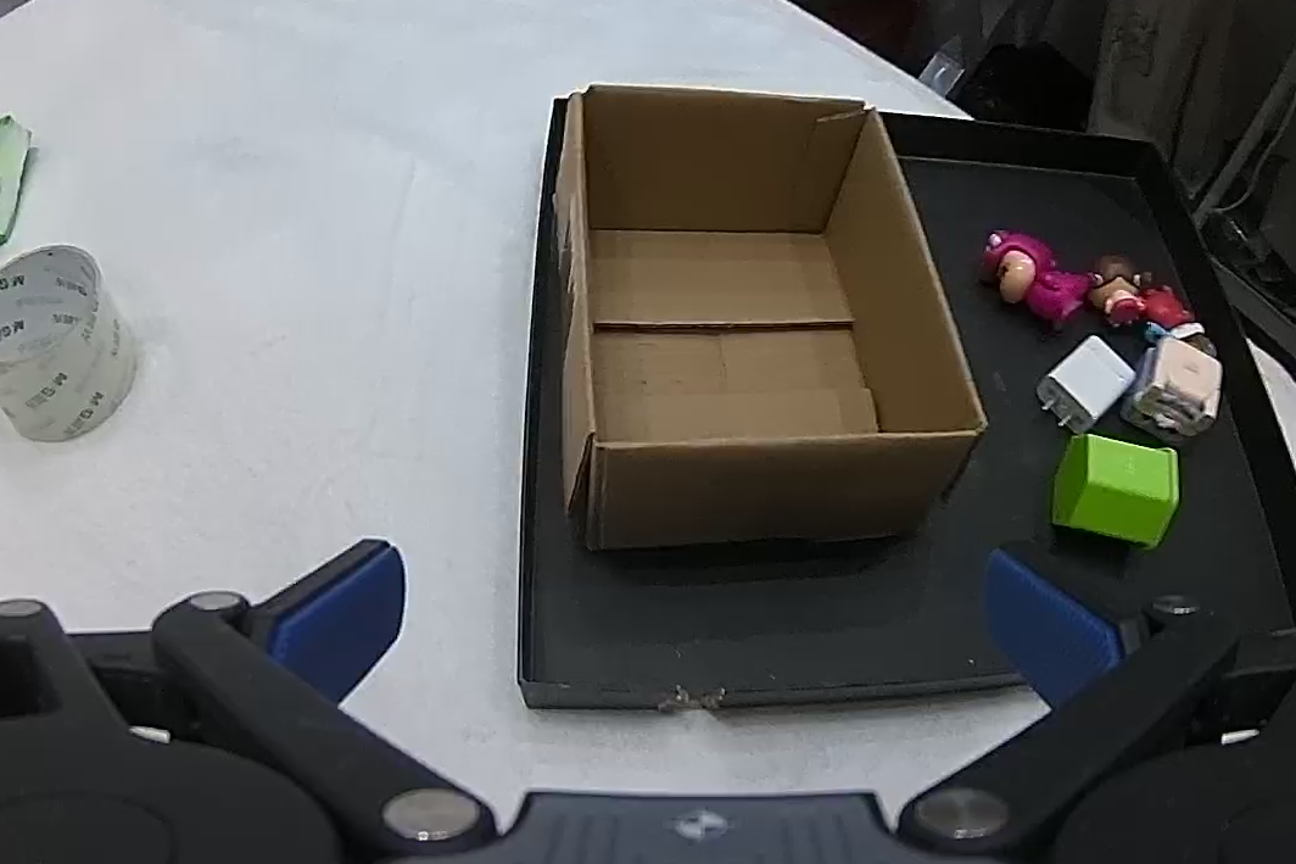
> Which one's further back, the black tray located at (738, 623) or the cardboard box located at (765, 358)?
cardboard box
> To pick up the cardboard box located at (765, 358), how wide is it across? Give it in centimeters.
15.9
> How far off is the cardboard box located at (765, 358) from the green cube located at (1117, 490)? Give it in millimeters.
184
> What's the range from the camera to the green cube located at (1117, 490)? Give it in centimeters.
38.3
